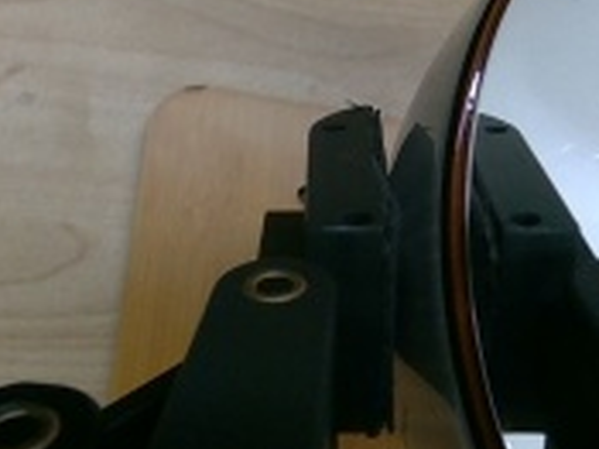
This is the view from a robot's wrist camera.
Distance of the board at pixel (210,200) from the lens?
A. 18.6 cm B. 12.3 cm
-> A
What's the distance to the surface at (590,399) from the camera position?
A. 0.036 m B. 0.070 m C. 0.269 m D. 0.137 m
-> B
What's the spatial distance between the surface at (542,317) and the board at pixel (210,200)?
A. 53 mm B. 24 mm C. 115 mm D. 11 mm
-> C
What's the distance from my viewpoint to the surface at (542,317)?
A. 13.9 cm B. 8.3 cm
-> B
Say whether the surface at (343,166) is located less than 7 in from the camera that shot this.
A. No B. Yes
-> B
